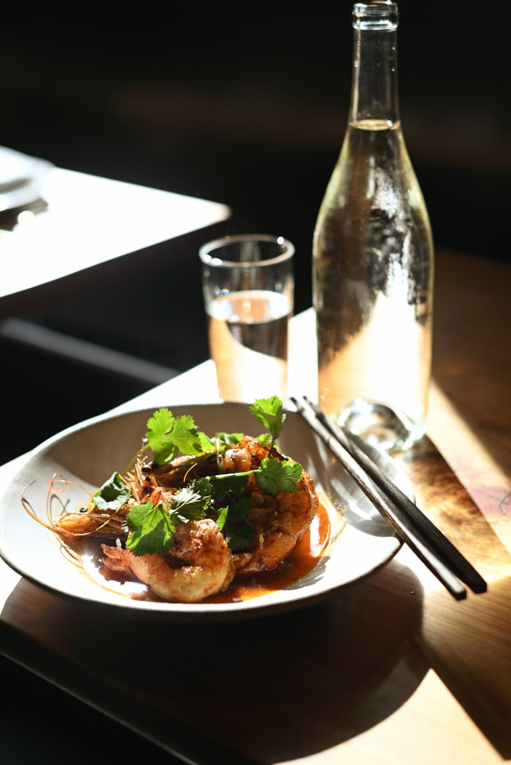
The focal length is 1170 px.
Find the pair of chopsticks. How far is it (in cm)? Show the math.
Location: (396, 506)
Edges: (292, 396), (477, 592)
Span in pixels = sqrt((477 - 292)^2 + (592 - 396)^2) = 270 px
Actual span: about 15.5 cm
Depth = focal length * actual span / span in pixels = 1170 * 15.5 / 270 = 67.2 cm
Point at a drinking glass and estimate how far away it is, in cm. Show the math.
Location: (248, 312)
Edges: (246, 234), (251, 401)
Span in pixels = sqrt((251 - 246)^2 + (401 - 234)^2) = 167 px
Actual span: about 13.2 cm
Depth = focal length * actual span / span in pixels = 1170 * 13.2 / 167 = 92.5 cm
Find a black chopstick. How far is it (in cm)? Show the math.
Location: (407, 507)
Edges: (305, 395), (484, 591)
Span in pixels = sqrt((484 - 305)^2 + (591 - 395)^2) = 265 px
Actual span: about 15.1 cm
Depth = focal length * actual span / span in pixels = 1170 * 15.1 / 265 = 66.7 cm
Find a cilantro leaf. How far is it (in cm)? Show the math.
Location: (174, 436)
Edges: (147, 429), (214, 446)
Span in pixels = sqrt((214 - 147)^2 + (446 - 429)^2) = 69 px
Actual span: about 4.3 cm
Depth = focal length * actual span / span in pixels = 1170 * 4.3 / 69 = 72.9 cm
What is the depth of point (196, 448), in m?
0.72
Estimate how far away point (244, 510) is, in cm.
68.0
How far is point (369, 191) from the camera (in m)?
0.86
